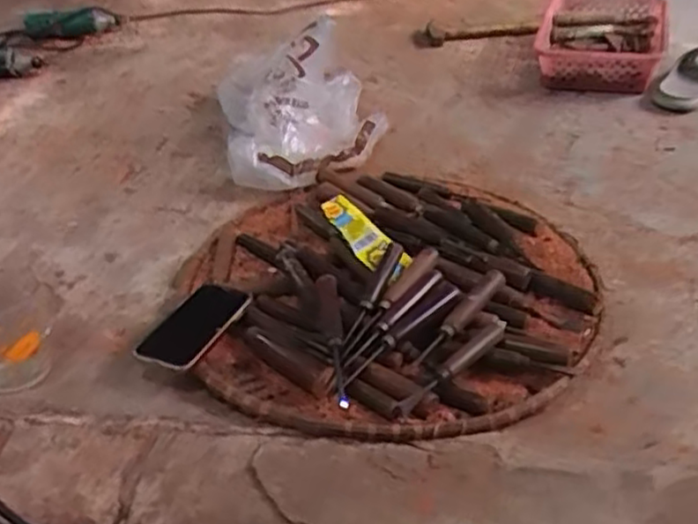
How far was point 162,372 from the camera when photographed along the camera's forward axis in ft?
2.431

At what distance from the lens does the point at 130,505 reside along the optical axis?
61.5 centimetres

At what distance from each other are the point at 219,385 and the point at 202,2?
47.73 inches

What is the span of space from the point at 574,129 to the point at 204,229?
2.135ft

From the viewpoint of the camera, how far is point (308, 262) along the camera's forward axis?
2.834 feet

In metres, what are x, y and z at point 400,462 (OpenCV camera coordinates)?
(0.046, 0.179, 0.626)

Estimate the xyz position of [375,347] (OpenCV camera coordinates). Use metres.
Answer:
(0.029, 0.090, 0.742)

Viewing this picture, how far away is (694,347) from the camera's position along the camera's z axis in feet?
2.692

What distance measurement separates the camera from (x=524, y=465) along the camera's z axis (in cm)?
62.6

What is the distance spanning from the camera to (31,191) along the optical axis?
105.9 centimetres

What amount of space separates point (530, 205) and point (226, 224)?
435mm

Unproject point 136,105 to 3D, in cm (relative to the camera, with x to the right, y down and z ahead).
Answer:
(-39.1, -28.7, 128.6)

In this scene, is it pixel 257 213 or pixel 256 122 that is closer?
pixel 257 213

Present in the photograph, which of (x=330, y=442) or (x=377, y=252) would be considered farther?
(x=377, y=252)

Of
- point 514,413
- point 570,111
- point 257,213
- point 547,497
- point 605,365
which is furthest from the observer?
point 570,111

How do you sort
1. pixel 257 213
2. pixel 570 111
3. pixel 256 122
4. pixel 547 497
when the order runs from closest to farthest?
pixel 547 497, pixel 257 213, pixel 256 122, pixel 570 111

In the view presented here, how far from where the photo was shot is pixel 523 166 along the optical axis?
1.148m

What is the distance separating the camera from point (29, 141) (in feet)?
3.819

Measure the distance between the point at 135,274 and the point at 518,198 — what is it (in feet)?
1.795

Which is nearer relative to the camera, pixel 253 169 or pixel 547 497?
pixel 547 497

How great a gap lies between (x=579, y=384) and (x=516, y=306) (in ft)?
0.392

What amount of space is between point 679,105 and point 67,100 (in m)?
1.118

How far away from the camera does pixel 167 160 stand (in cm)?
111.5
